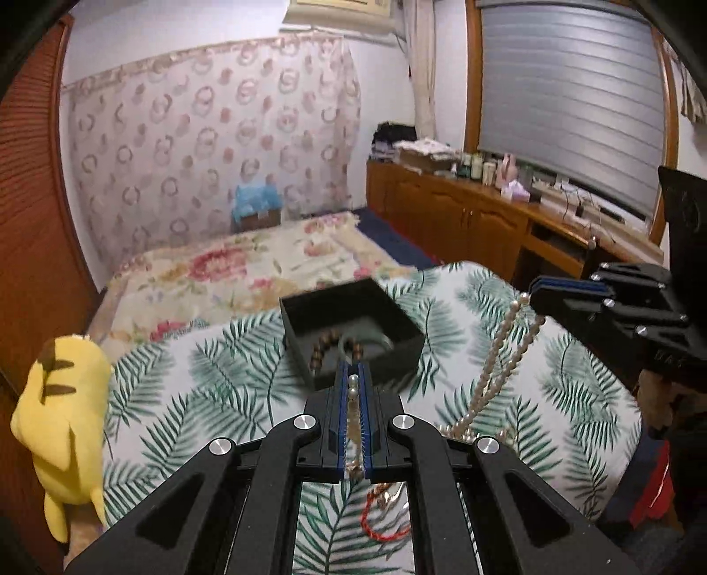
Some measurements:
Report the depth value at the leaf-print bedspread at x=212, y=389. Give it in m.
0.28
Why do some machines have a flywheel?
A flywheel stores spinning energy and helps keep the machine's speed steady.
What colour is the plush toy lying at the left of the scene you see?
The plush toy is mainly yellow.
What is the true 3D distance from the leaf-print bedspread at x=212, y=389 to the square black box at x=354, y=323 (m)?
0.21
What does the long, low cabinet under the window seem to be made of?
It seems to be made of wood.
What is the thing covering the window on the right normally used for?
Blocking light and giving privacy
